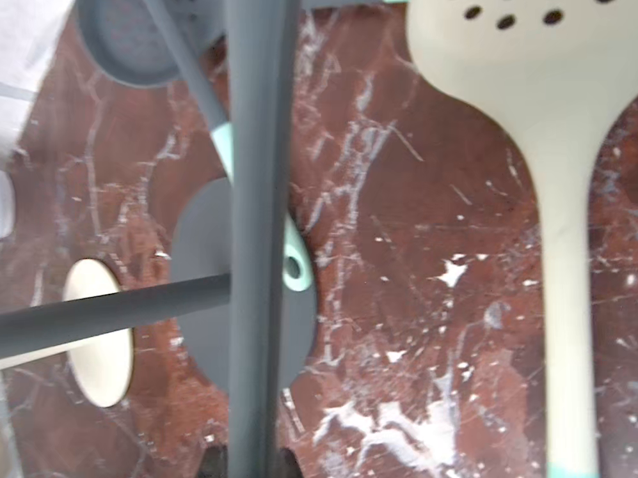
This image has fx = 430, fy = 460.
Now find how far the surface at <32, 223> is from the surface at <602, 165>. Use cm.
56.8 cm
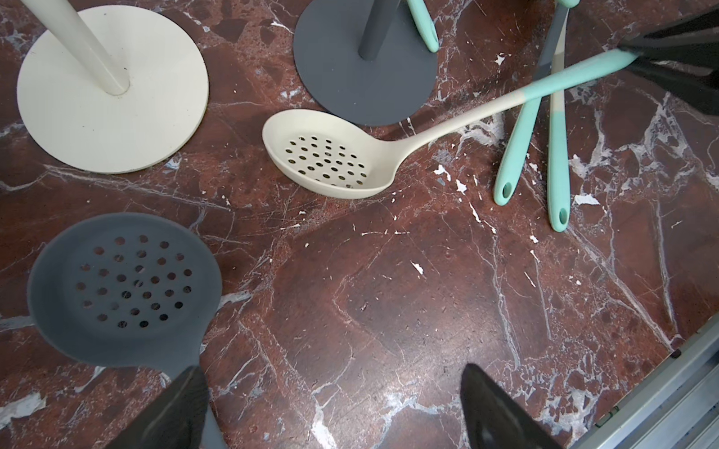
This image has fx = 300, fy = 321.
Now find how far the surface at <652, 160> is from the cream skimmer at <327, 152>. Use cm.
35.6 cm
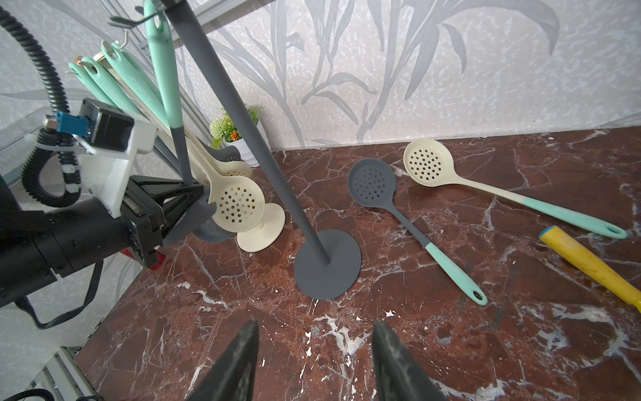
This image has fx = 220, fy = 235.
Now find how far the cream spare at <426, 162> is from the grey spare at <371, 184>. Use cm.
12.1 cm
